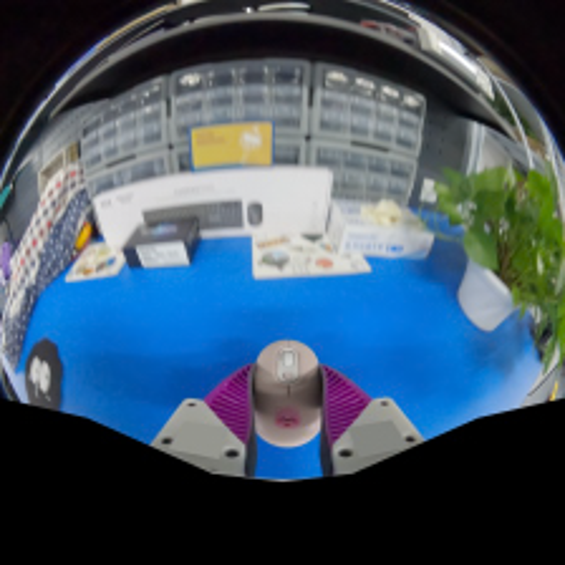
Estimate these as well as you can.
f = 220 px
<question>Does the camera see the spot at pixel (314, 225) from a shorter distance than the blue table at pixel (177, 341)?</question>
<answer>no</answer>
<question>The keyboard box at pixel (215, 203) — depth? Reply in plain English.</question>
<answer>I'd estimate 39.9 cm.</answer>
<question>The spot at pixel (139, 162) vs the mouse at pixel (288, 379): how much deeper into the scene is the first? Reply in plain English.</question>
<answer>Roughly 24.0 cm farther from the camera.</answer>
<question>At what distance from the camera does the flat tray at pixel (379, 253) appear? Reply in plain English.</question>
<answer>I'd estimate 41.9 cm.</answer>
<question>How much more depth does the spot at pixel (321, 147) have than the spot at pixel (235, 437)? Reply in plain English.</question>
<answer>That's about 32.5 cm.</answer>
